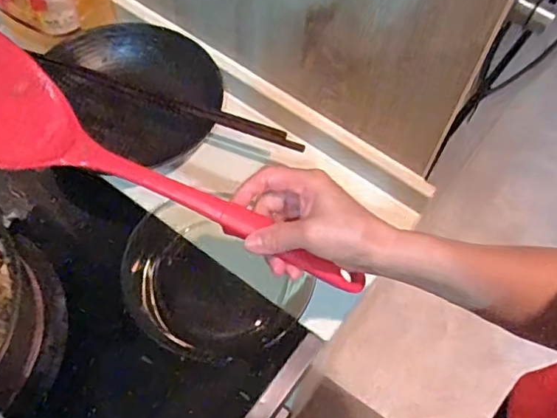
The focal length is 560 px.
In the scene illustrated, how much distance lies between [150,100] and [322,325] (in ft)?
1.037

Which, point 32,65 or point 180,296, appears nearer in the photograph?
point 32,65

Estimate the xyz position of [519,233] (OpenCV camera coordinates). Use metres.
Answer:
(0.716, 0.074, 1.634)

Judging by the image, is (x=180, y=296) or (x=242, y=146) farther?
(x=242, y=146)

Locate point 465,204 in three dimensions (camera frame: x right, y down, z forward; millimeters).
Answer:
(530, -11, 1561)

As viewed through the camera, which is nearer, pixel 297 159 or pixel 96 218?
pixel 96 218

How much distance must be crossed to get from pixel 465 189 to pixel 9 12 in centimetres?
120.1

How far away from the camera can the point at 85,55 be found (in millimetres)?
656

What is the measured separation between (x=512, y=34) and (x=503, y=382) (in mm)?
809

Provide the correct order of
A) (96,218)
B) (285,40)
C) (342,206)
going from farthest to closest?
1. (285,40)
2. (96,218)
3. (342,206)

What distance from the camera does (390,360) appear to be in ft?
4.052

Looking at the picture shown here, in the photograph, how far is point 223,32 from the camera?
0.650 m

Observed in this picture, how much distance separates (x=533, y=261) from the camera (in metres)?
0.419

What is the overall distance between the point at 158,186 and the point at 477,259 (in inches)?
9.74

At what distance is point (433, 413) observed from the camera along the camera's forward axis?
1246mm

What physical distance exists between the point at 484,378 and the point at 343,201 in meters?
0.936

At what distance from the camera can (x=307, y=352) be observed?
1.842ft

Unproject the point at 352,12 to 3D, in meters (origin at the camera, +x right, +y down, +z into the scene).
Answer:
(0.076, -0.201, 0.573)

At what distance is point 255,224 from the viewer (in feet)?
1.428

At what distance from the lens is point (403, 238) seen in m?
0.411

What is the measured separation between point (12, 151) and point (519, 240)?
1548 mm

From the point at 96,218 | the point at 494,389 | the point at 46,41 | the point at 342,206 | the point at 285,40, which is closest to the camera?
the point at 342,206

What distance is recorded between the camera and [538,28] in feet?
2.053
